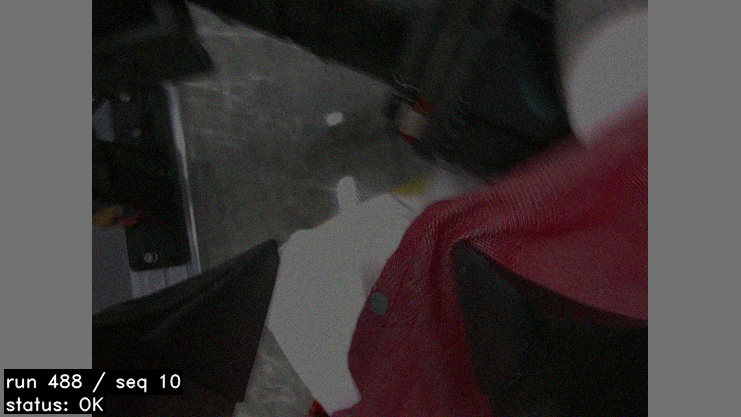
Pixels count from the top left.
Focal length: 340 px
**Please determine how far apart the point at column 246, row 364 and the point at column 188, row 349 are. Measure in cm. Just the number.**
3.9

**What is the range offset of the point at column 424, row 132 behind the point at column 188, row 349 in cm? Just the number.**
5.1

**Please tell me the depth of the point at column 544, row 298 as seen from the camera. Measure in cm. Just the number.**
8.5

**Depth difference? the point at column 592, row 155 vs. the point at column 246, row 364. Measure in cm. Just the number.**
2.6

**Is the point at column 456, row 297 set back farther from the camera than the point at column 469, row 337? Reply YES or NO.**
YES

